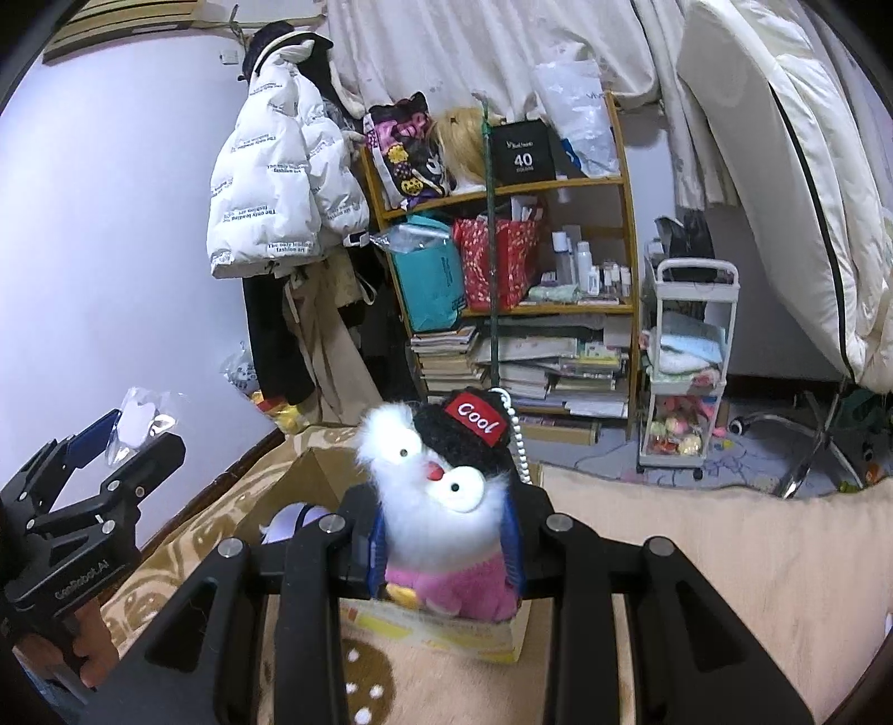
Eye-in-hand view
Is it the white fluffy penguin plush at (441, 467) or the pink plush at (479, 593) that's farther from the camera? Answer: the pink plush
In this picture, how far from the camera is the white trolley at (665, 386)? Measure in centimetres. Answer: 66.9 cm
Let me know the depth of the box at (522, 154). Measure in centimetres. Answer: 70.4 cm
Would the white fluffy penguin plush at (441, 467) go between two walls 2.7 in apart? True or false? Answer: true
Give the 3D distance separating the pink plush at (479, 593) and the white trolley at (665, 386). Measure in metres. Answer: 0.707 m
